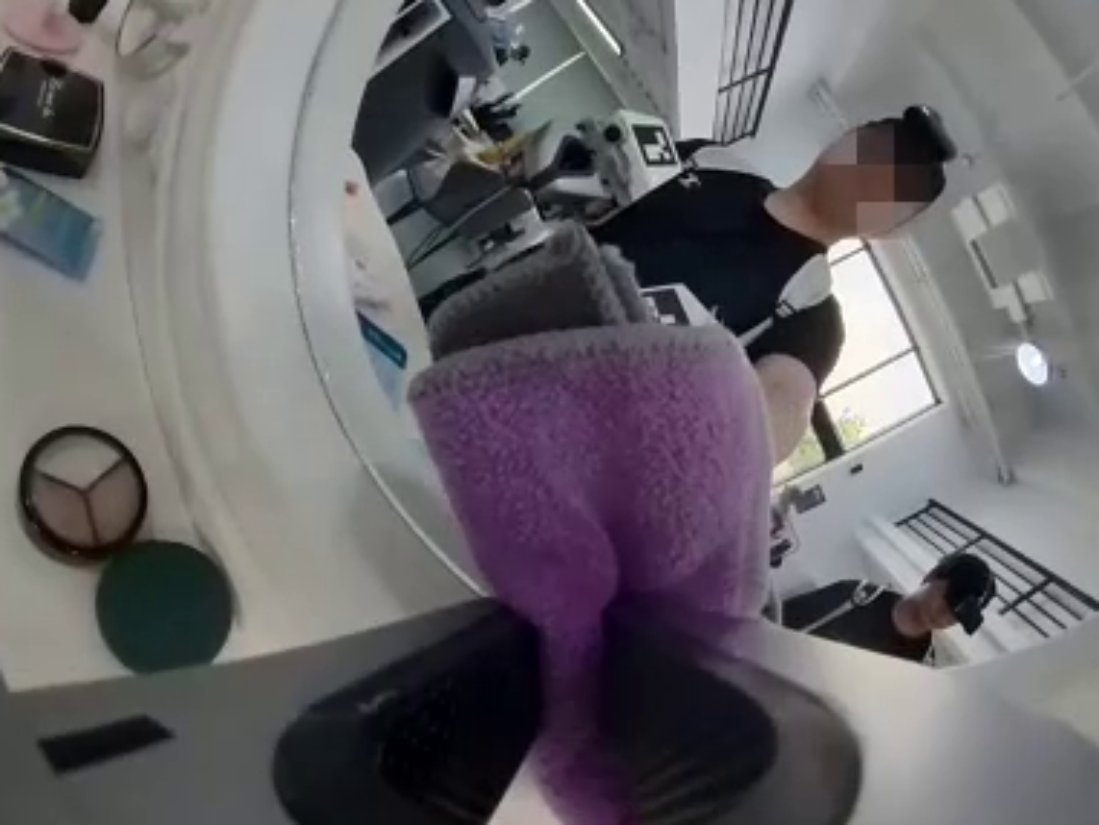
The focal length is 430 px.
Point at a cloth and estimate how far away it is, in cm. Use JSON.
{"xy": [598, 439], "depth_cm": 9.4}
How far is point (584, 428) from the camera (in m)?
0.094
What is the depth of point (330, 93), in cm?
15.0
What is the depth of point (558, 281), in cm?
9.9
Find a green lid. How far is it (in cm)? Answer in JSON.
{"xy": [188, 595], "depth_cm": 12.6}
